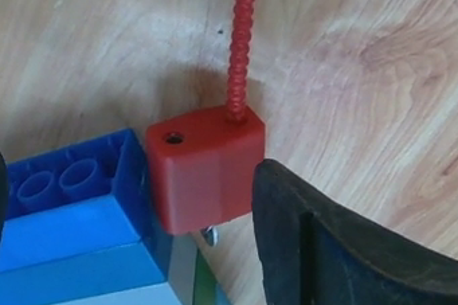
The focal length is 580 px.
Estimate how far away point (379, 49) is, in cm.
16.0
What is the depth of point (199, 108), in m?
0.179
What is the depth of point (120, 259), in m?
0.175
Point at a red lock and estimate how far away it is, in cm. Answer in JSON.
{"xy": [204, 147], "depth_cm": 16.0}
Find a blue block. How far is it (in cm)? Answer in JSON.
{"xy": [78, 211], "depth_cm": 16.6}
